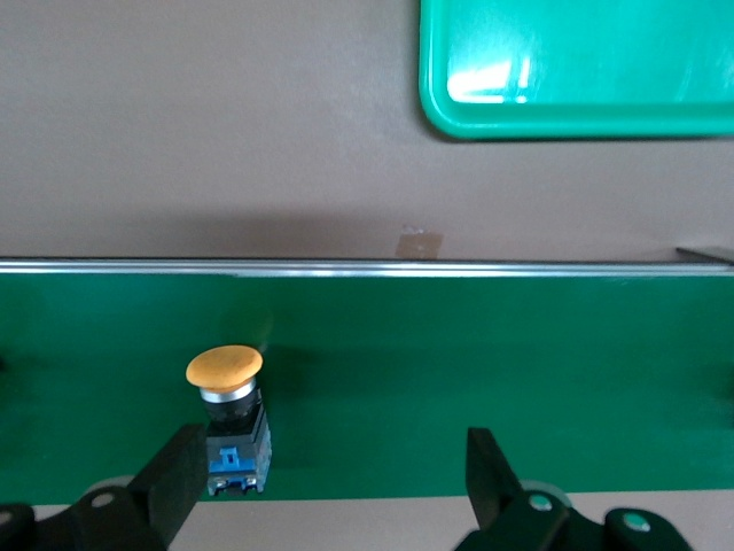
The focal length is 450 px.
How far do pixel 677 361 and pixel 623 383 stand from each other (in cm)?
3.5

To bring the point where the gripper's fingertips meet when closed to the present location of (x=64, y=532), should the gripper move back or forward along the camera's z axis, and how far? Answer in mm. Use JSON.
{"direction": "back", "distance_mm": 64}

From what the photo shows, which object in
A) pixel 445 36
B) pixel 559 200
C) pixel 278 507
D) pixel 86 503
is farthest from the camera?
pixel 278 507

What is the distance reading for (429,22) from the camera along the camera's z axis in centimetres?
25.6

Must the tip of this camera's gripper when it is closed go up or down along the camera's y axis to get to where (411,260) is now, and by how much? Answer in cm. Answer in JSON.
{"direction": "up", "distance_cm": 7.0}

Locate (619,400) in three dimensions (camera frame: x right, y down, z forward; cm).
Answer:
(15.4, 7.6, 27.2)

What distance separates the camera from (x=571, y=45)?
11.13 inches

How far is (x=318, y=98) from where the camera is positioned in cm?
28.4

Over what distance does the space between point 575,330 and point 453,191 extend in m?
0.12

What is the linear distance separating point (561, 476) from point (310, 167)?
259 mm

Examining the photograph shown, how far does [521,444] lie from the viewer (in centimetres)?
27.5

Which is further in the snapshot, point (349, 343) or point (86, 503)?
point (349, 343)

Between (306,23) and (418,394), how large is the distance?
23.6 cm

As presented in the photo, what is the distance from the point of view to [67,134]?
0.927ft

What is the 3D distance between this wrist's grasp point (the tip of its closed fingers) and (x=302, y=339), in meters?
0.10

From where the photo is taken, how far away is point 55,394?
252 mm

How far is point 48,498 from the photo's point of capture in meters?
0.27

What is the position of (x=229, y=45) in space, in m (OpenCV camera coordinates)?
(-0.087, -0.144, 0.274)

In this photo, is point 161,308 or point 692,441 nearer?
point 161,308

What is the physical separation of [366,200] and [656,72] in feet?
0.68

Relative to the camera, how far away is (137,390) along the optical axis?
0.26 metres

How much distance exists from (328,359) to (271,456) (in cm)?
7.1

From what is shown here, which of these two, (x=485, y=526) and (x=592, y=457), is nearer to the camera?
(x=485, y=526)

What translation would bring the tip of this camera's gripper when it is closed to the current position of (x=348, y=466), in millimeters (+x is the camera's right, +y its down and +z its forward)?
(-3, 57, 109)

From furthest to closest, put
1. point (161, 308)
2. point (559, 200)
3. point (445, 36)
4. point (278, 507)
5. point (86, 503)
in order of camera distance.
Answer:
point (278, 507) → point (559, 200) → point (445, 36) → point (161, 308) → point (86, 503)

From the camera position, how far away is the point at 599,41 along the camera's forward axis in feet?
0.93

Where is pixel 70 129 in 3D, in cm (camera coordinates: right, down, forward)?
(-19.2, -9.5, 28.1)
